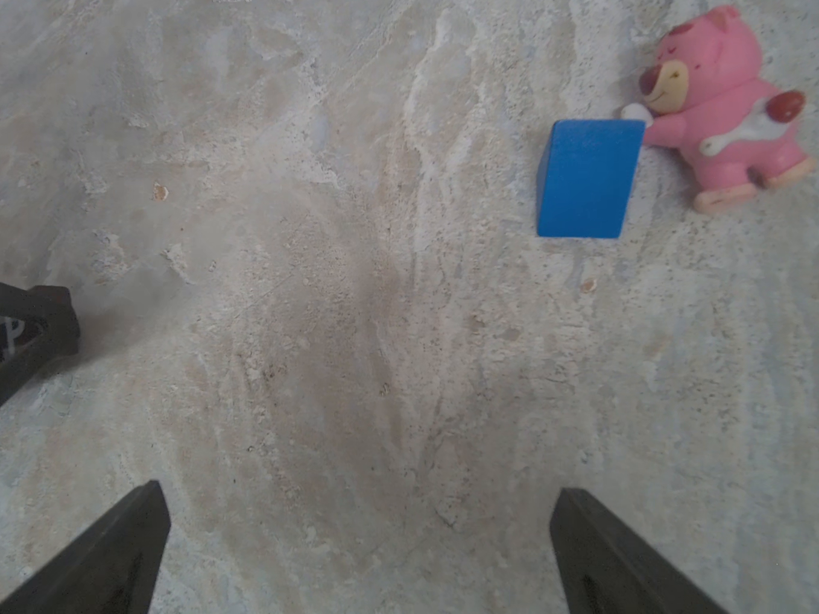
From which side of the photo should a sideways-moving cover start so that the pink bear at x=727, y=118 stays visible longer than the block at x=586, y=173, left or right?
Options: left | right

left

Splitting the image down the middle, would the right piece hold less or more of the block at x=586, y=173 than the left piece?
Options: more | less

more

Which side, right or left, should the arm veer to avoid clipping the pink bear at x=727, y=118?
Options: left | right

left

